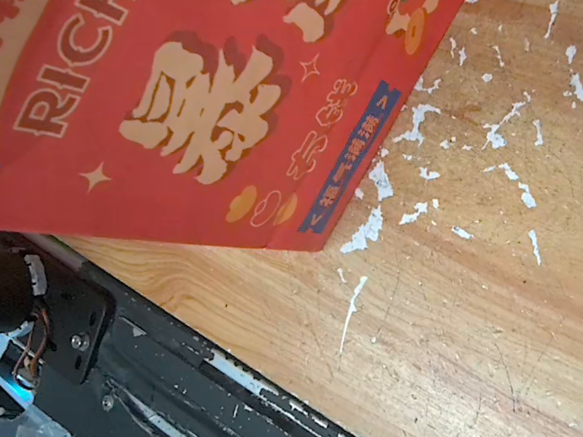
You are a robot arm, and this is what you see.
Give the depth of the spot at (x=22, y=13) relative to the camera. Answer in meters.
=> Approximately 0.196 metres.
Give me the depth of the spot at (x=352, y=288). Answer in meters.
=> Approximately 0.373 metres.
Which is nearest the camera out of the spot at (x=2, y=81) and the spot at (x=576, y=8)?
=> The spot at (x=2, y=81).
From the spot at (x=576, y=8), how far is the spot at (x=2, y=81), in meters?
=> Approximately 0.276 metres.
